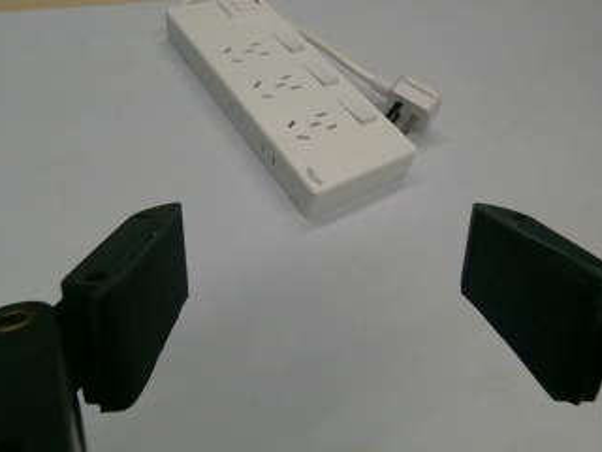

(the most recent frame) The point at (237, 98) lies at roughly 27.4 cm from the camera.
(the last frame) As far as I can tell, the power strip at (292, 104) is 27.6 cm from the camera.
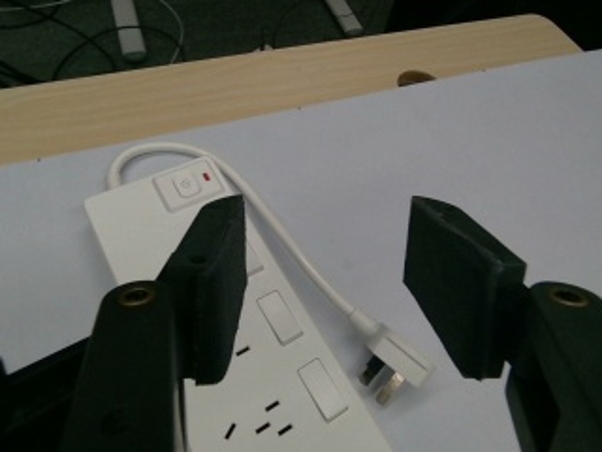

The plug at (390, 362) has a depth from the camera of 21.7 cm.
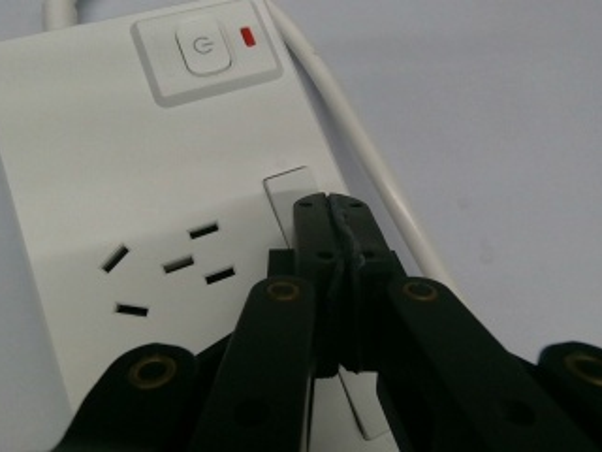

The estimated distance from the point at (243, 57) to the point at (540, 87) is 12.5 cm.
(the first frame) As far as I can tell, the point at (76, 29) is 33.0 cm from the camera.
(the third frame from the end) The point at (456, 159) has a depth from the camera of 30.1 cm.
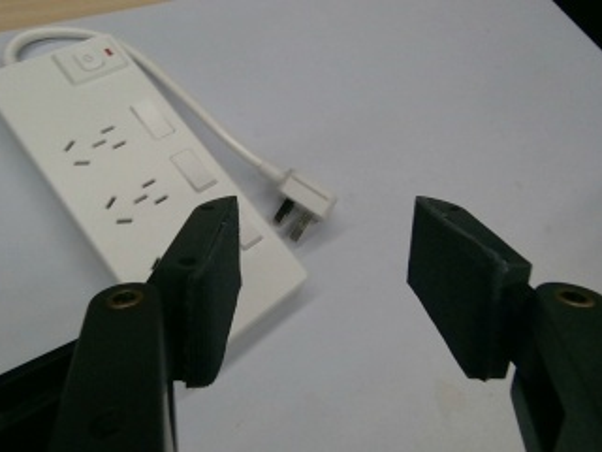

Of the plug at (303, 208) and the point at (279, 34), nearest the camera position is the plug at (303, 208).
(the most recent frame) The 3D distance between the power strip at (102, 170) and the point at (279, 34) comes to 19.5 cm.
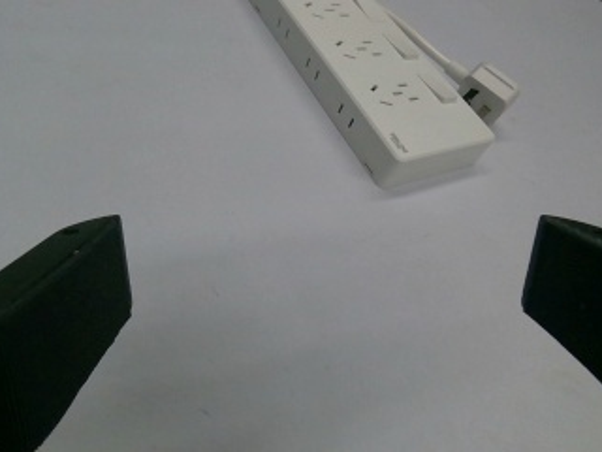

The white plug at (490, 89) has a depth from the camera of 27.8 cm.
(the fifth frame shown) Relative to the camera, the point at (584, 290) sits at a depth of 7.9 cm.
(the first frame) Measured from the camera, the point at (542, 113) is 35.2 cm away.
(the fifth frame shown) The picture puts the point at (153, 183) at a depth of 19.6 cm.
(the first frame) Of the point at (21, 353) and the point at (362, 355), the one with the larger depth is the point at (362, 355).
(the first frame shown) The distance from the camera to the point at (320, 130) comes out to 26.4 cm.
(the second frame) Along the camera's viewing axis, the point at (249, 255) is 24.3 cm out.
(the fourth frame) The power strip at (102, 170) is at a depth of 23.2 cm.
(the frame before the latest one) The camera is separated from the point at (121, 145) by 24.1 cm.
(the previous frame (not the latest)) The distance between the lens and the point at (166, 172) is 24.0 cm.
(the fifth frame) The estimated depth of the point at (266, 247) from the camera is 19.5 cm.
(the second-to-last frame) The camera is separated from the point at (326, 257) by 26.6 cm.
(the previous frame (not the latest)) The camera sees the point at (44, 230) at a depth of 23.3 cm.
